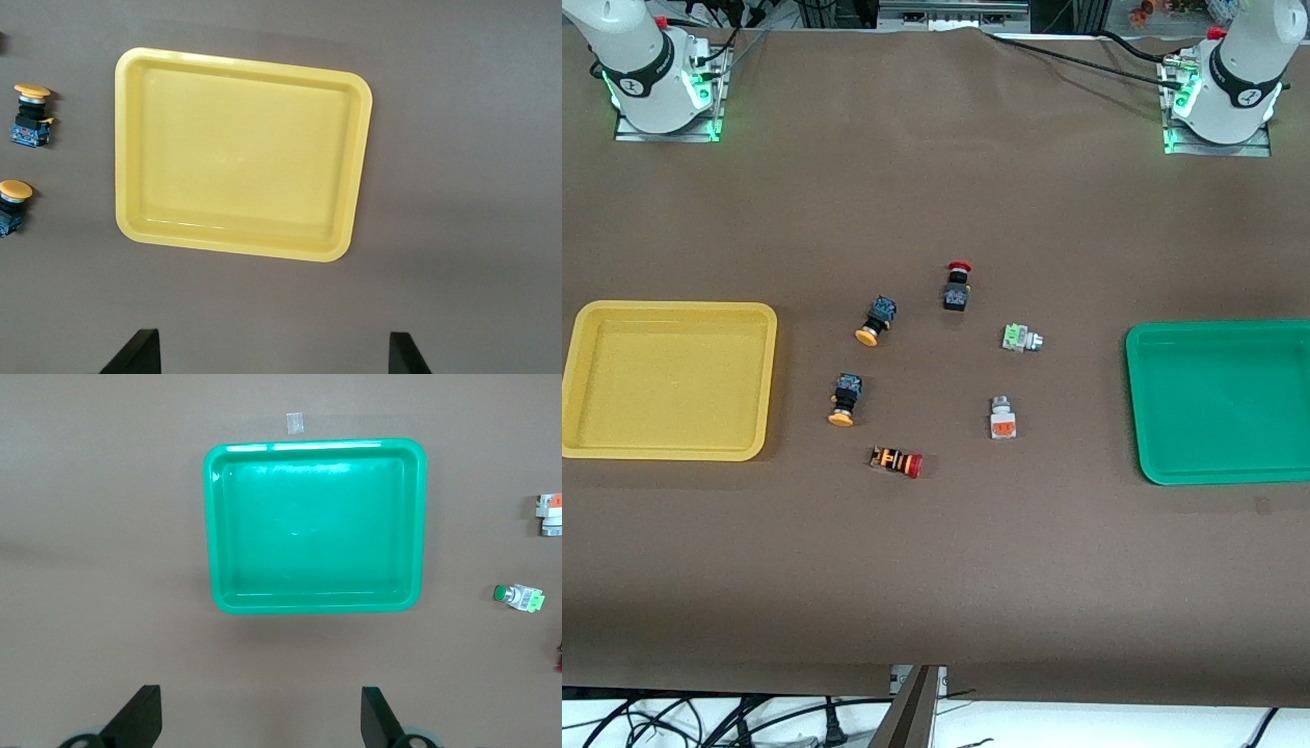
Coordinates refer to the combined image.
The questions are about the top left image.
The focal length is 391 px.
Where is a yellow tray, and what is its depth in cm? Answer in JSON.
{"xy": [241, 65], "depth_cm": 50.2}
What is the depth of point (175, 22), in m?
0.51
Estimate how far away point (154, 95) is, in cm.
53.1
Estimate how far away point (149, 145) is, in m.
0.55
